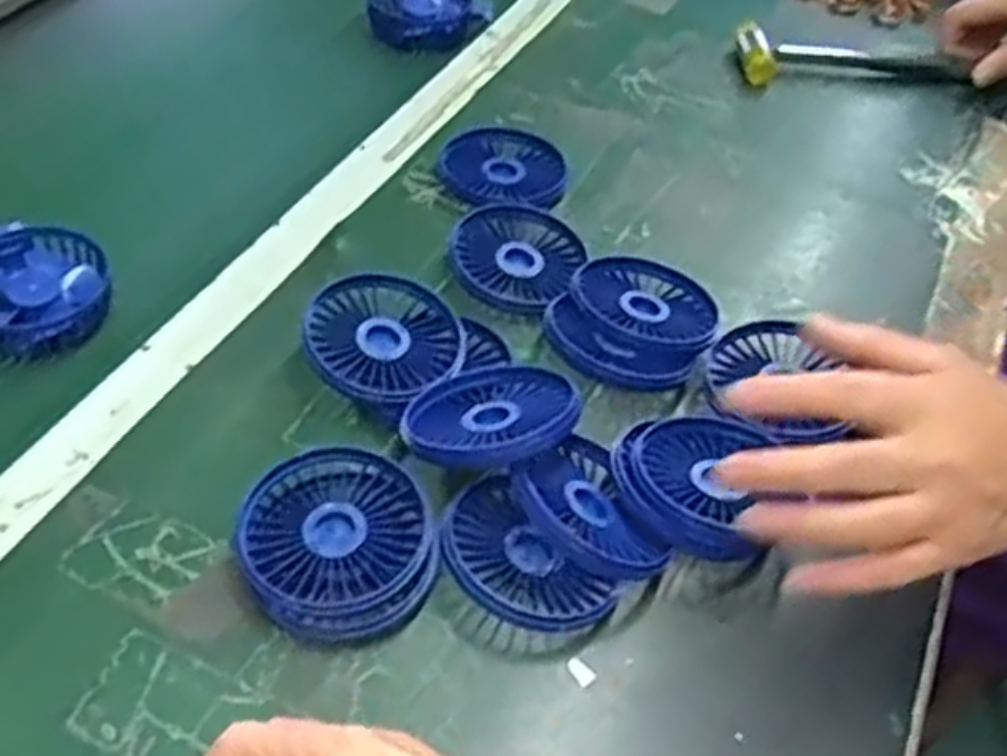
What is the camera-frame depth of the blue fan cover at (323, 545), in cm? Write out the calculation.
Edge pixels: (233, 545), (437, 545)
True span parallel to the image plane ≈ 9.6 cm
Span in pixels = 437 - 233 = 204 px
Focal length ≈ 1080 px
Distance from the camera = focal length × true span / span in pixels = 1080 × 9.6 / 204 = 50.8 cm
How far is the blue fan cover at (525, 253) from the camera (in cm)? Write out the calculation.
Edge pixels: (447, 259), (588, 259)
True span parallel to the image plane ≈ 8.7 cm
Span in pixels = 588 - 447 = 141 px
Distance from the camera = focal length × true span / span in pixels = 1080 × 8.7 / 141 = 66.6 cm
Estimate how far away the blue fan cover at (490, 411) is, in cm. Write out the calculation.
Edge pixels: (399, 434), (580, 399)
True span parallel to the image plane ≈ 9.3 cm
Span in pixels = √((580 - 399)² + (434 - 399)²) = 184 px
Distance from the camera = focal length × true span / span in pixels = 1080 × 9.3 / 184 = 54.6 cm
